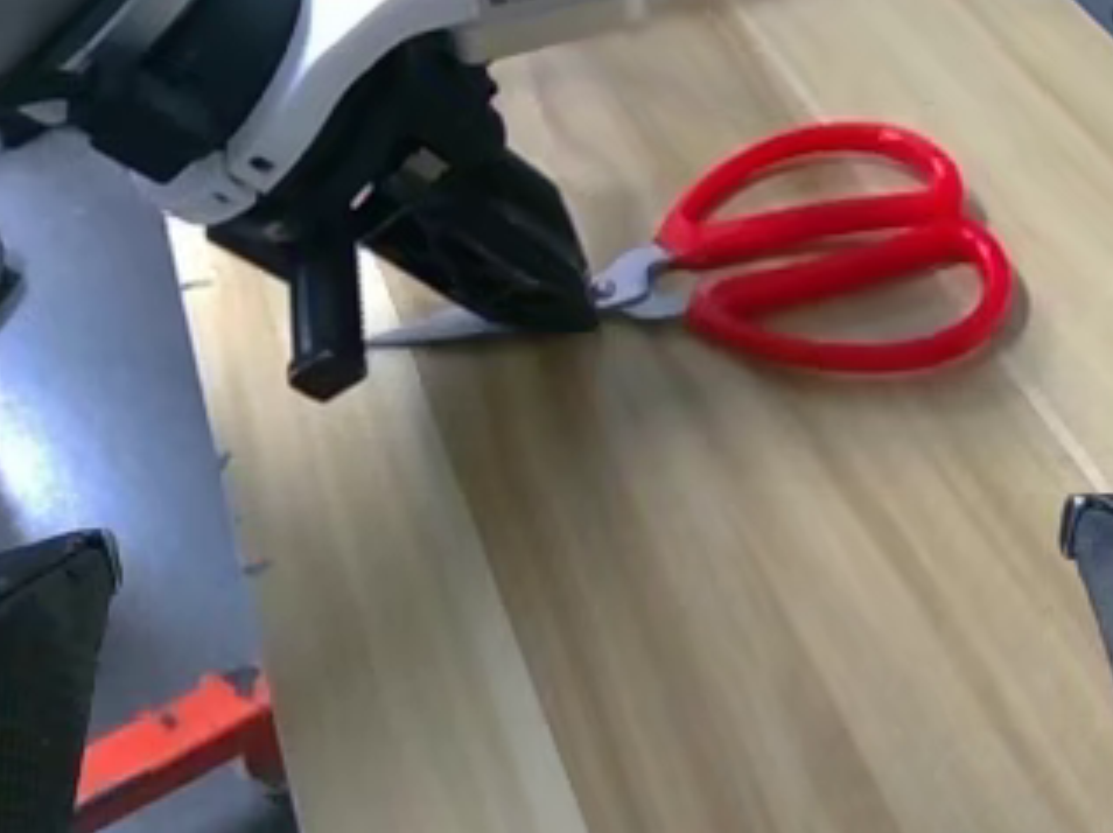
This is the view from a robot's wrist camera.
**Question:** the scissors how wide
(A) 9.2 centimetres
(B) 4.5 centimetres
(C) 2.2 centimetres
(D) 1.1 centimetres
**Answer:** (A)

